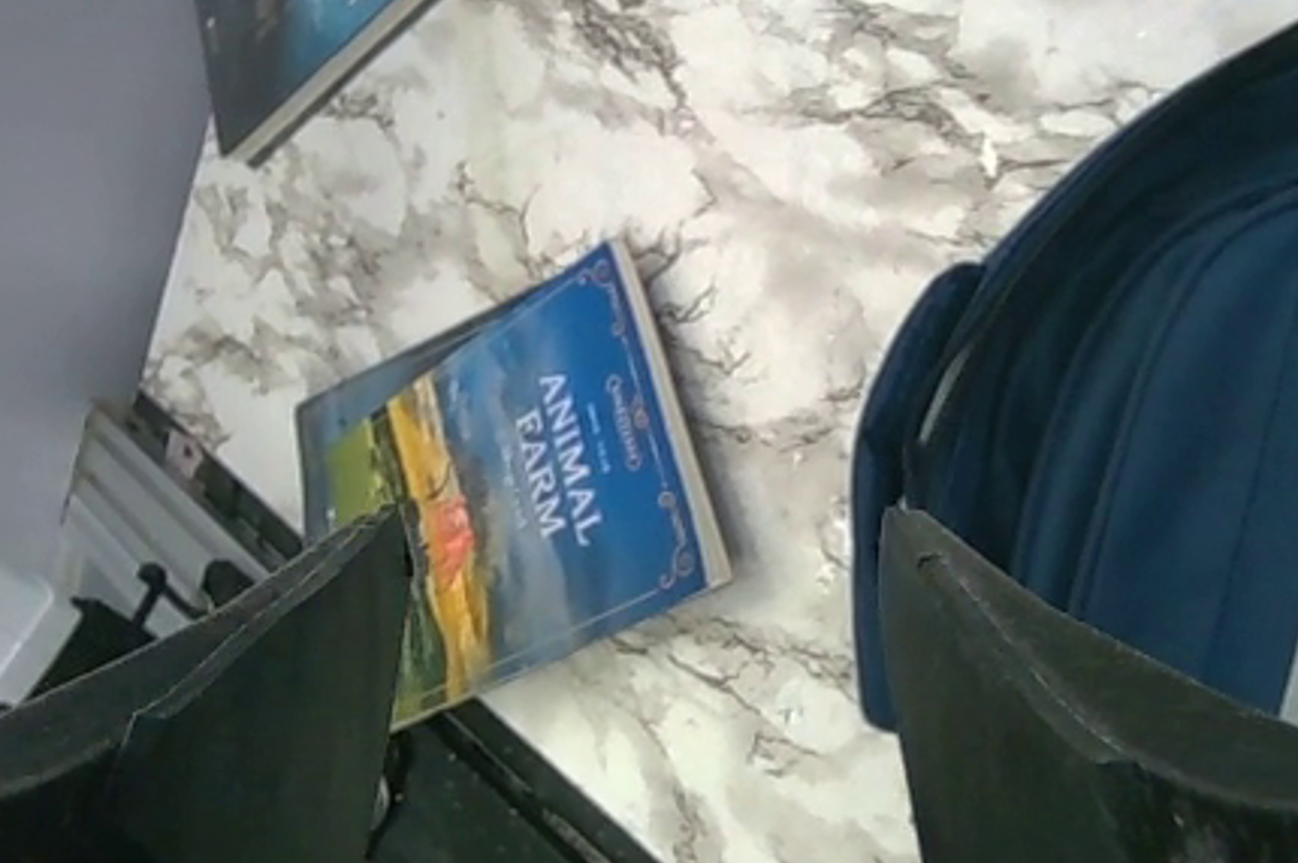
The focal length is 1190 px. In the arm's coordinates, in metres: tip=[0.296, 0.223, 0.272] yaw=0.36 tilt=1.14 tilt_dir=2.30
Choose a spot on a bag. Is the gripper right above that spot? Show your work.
Bag: pixel (1221, 372)
Going straight down, the gripper lands at: (1136, 534)
Offset right in the picture ≈ 0.023 m
Offset up in the picture ≈ 0.038 m
Picture right, in the arm's axes = (cos(yaw), sin(yaw)) = (cos(0.36), sin(0.36)) = (0.936, 0.352)
Picture up, in the arm's axes = (-sin(yaw), cos(yaw)) = (-0.352, 0.936)
Move = offset right × picture right + offset up × picture up = 0.023 × (0.936, 0.352) + 0.038 × (-0.352, 0.936) = (0.008, 0.044) m
New position = tip + move = (0.296, 0.223) + (0.008, 0.044) = (0.304, 0.267) m
Length of the move = √(0.008² + 0.044²) = 0.045 m
Lined up (within 0.02 m)? 0.045 ≥ 0.02, so no
